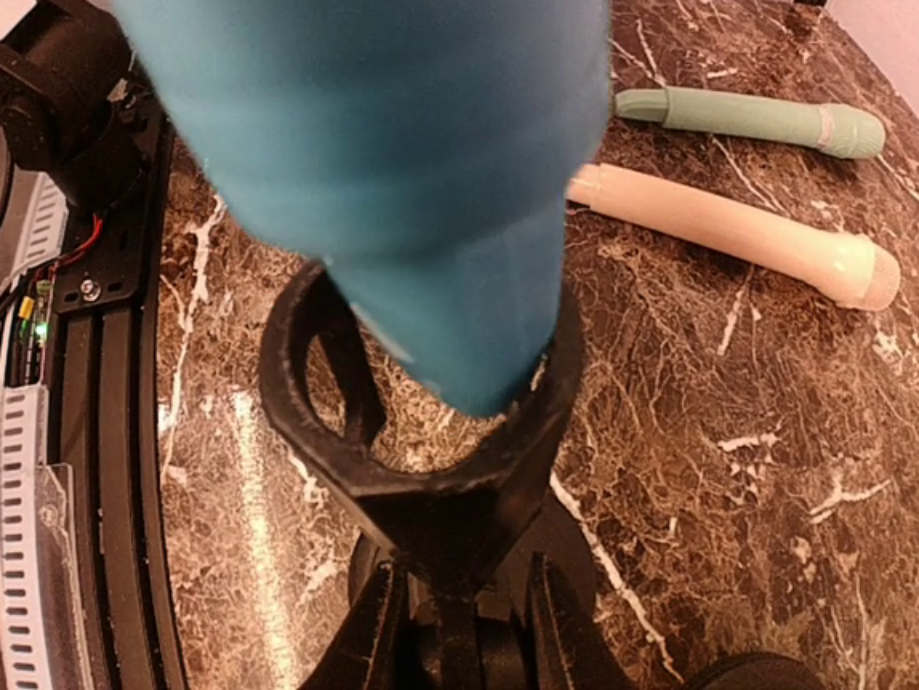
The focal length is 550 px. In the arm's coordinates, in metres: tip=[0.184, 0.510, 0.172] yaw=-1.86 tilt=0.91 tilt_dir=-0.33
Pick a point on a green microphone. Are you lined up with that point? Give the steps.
Green microphone: pixel (841, 130)
Where the gripper would land if it went straight down: (447, 571)
Error right in the image: about 0.299 m
Error up in the image: about 0.283 m
Image right, in the arm's axes = (cos(yaw), sin(yaw)) = (cos(-1.86), sin(-1.86)) = (-0.285, -0.958)
Image up, in the arm's axes = (-sin(yaw), cos(yaw)) = (0.958, -0.285)
Move = error right * image right + error up * image up = 0.299 * (-0.285, -0.958) + 0.283 * (0.958, -0.285) = (0.186, -0.367) m
Target = tip + move = (0.184, 0.510) + (0.186, -0.367) = (0.370, 0.143) m
Distance to move = sqrt(0.186^2 + (-0.367)^2) = 0.411 m
Lined up (within 0.02 m)? 0.411 >= 0.02, so no
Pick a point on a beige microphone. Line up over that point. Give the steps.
Beige microphone: pixel (844, 266)
Where the gripper would land if it went straight down: (447, 571)
Error right in the image: about 0.238 m
Error up in the image: about 0.153 m
Image right, in the arm's axes = (cos(yaw), sin(yaw)) = (cos(-1.86), sin(-1.86)) = (-0.285, -0.958)
Image up, in the arm's axes = (-sin(yaw), cos(yaw)) = (0.958, -0.285)
Move = error right * image right + error up * image up = 0.238 * (-0.285, -0.958) + 0.153 * (0.958, -0.285) = (0.079, -0.272) m
Target = tip + move = (0.184, 0.510) + (0.079, -0.272) = (0.263, 0.238) m
Distance to move = sqrt(0.079^2 + (-0.272)^2) = 0.283 m
Lined up to begin with (within 0.02 m)? 0.283 >= 0.02, so no
